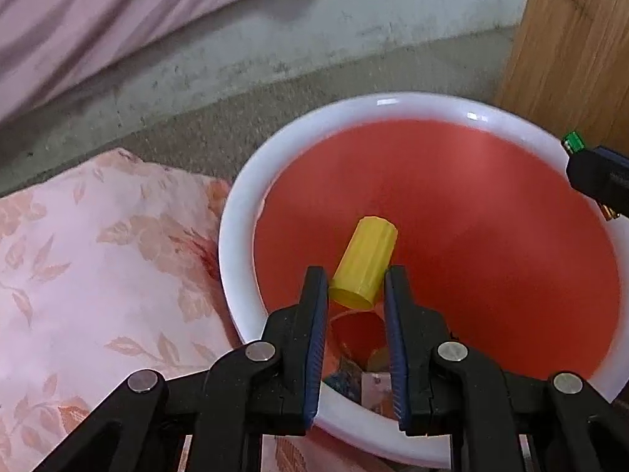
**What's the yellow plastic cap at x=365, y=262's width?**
0.013 meters

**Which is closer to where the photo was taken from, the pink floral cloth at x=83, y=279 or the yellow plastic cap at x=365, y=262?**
The yellow plastic cap

